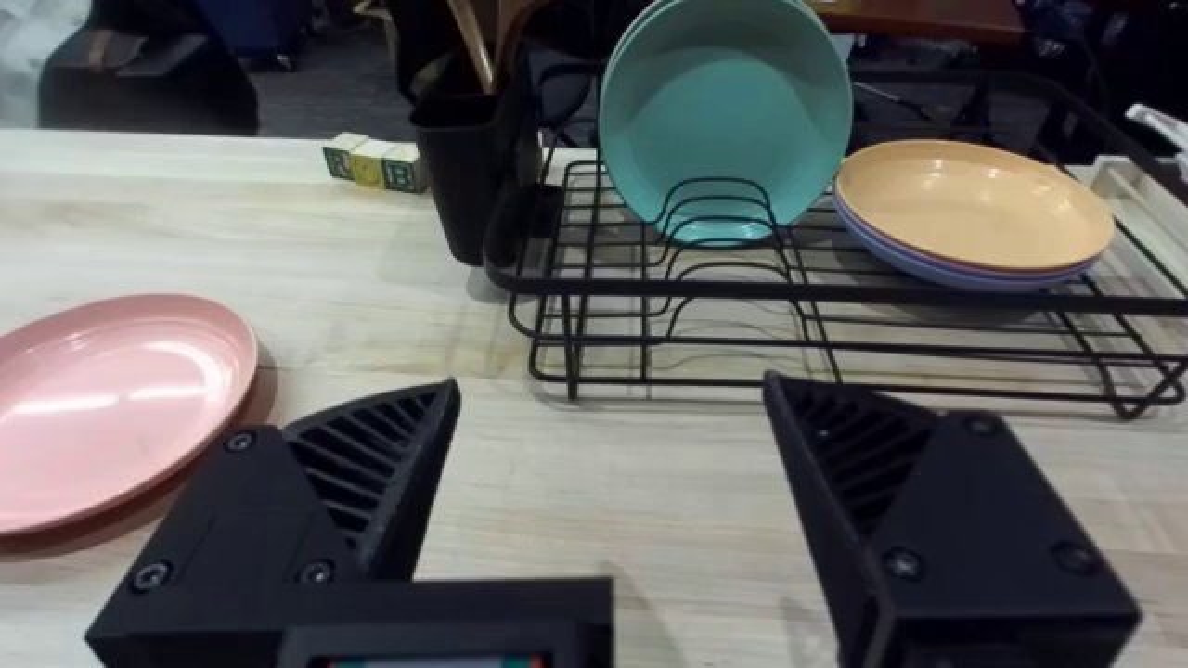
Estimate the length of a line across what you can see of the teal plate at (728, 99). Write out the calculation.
Actual size ~ 17.5 cm
Edges: (600, 123), (851, 123)
Apparent size = 851 - 600 = 251 px
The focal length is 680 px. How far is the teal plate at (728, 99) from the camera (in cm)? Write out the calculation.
Depth = focal length * actual size / apparent size = 680 * 17.5 / 251 = 47.4 cm
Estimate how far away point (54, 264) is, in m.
0.499
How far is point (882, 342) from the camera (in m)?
0.434
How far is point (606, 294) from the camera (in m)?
0.320
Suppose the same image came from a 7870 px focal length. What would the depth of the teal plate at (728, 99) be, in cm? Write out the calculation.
Depth = focal length * actual size / apparent size = 7870 * 17.5 / 251 = 548.7 cm
